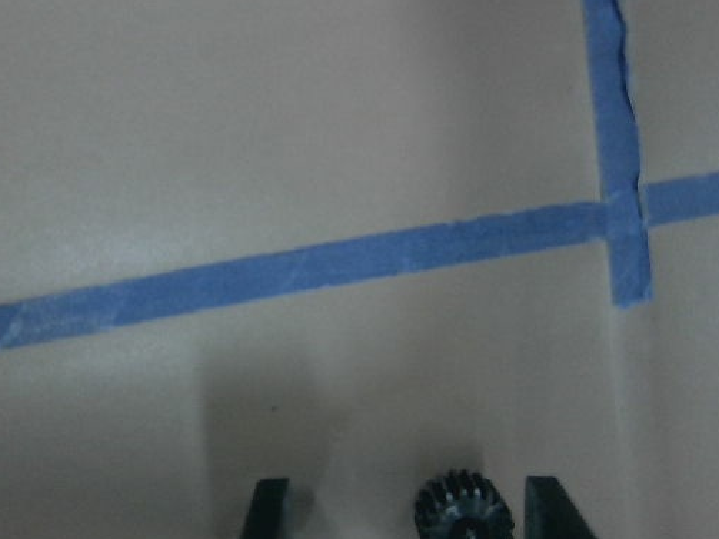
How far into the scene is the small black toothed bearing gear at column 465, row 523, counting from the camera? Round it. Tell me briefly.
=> About 15 cm from the camera.
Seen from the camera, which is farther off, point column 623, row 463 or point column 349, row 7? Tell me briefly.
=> Probably point column 623, row 463.
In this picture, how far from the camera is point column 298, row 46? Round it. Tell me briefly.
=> About 14 cm from the camera.
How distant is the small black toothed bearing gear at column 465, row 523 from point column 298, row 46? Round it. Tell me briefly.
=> Best guess: 11 cm.
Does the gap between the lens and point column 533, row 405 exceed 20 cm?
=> nope
